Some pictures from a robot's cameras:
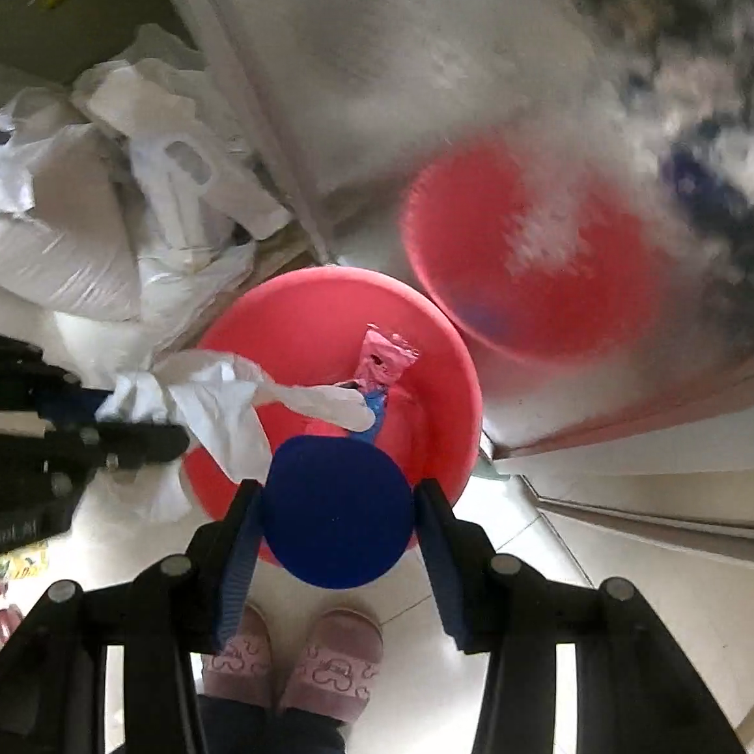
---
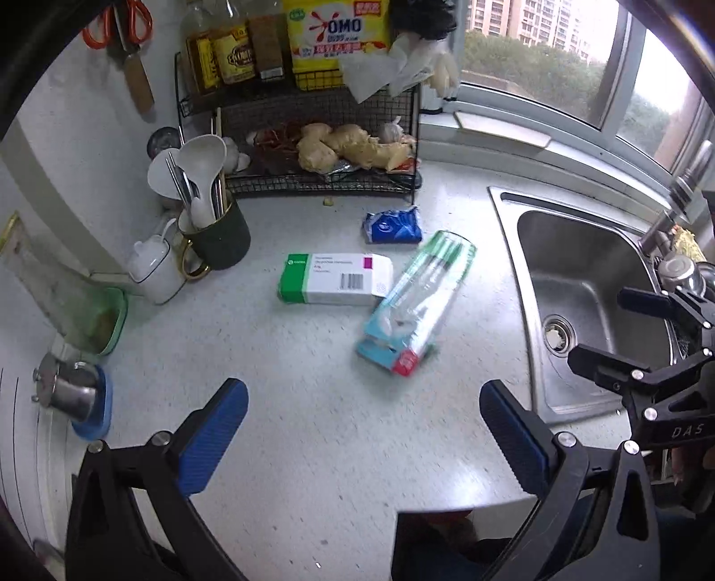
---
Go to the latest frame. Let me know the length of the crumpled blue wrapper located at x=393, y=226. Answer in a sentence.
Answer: I'd guess 7.8 cm.
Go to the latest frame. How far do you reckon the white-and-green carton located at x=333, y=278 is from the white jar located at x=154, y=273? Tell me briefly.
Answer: ~24.7 cm
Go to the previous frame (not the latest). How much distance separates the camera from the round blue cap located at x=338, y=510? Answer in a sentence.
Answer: I'd say 10.0 cm.
